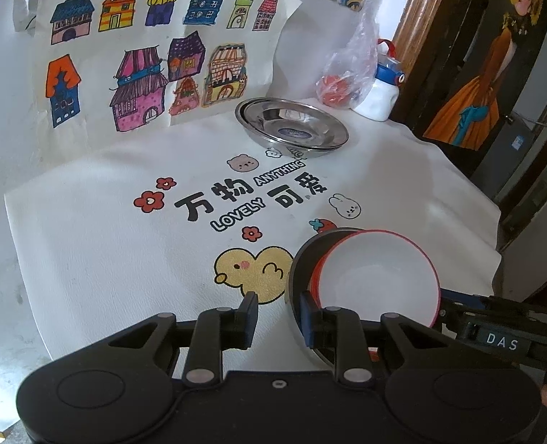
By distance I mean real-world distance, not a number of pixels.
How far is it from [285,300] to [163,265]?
0.329ft

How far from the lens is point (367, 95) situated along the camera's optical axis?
0.513 metres

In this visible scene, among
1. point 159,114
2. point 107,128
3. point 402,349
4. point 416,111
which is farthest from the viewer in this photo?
point 416,111

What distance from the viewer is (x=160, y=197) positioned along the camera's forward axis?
0.817 ft

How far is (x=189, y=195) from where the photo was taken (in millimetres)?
261

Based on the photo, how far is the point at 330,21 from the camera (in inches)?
16.60

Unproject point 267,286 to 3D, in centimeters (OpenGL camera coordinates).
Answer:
(-0.5, -5.2, -21.2)

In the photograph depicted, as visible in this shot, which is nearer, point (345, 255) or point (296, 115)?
point (345, 255)

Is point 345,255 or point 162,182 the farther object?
point 162,182

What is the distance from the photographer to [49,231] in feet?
0.608

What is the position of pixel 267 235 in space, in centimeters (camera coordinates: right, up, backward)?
(-0.5, -1.3, -25.0)

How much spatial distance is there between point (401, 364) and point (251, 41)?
43.6 cm

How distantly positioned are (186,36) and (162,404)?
1.180ft

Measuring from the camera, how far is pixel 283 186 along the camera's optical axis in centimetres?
30.6

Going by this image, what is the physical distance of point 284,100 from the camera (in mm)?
419

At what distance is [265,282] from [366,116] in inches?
19.37

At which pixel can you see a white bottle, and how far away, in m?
(380, 94), 0.504 m

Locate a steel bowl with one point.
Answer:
[299, 259]

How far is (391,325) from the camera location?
0.267ft
